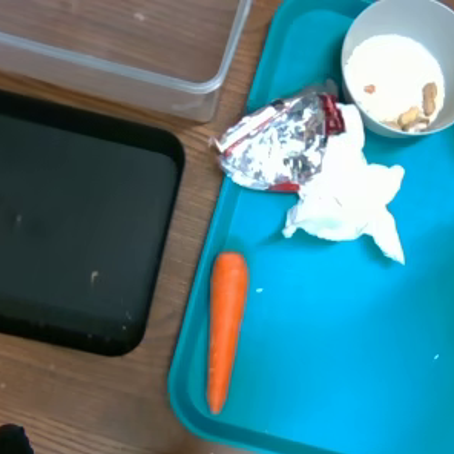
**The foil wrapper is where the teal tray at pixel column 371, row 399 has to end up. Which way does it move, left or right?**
left

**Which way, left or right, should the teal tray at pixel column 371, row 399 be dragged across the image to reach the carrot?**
left

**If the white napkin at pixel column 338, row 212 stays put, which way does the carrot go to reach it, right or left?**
right

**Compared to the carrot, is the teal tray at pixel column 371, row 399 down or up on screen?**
down

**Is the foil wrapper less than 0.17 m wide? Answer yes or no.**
yes

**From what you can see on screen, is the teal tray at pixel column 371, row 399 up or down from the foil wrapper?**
down

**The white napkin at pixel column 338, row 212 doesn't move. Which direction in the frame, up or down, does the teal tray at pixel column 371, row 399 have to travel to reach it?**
up

